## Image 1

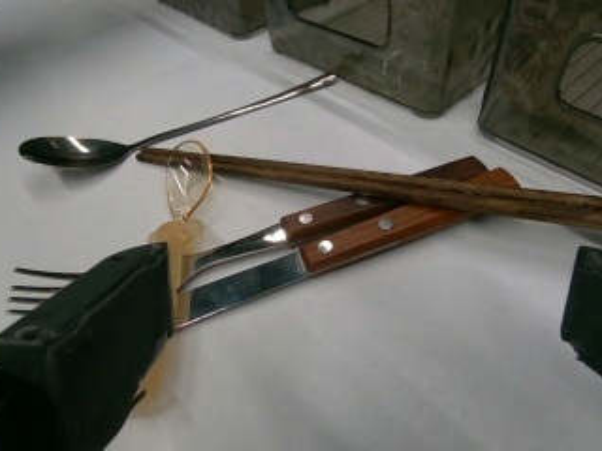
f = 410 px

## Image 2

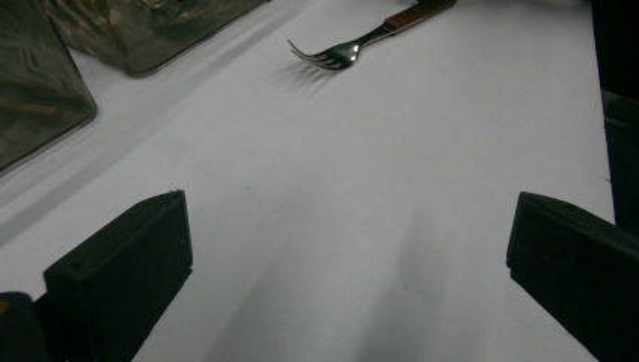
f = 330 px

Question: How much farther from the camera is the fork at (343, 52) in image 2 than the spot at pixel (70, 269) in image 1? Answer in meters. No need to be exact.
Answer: 0.04

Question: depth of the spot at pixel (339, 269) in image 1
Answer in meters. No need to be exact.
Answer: 0.17

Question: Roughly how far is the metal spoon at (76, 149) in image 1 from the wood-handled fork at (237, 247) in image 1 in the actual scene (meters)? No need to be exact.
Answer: 0.12

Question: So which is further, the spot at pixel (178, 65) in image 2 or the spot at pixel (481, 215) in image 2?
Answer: spot at pixel (178, 65) in image 2

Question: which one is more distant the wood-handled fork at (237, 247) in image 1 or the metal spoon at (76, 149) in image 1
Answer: metal spoon

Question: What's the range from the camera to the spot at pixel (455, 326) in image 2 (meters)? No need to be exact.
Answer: 0.13

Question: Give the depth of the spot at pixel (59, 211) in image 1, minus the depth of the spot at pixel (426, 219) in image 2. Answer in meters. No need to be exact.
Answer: 0.06

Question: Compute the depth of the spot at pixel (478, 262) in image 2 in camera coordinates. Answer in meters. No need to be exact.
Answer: 0.14

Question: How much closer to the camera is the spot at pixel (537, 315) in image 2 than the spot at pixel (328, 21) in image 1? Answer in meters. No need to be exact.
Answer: 0.11

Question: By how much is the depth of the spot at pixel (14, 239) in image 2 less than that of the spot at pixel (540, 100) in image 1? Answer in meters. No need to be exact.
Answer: 0.05

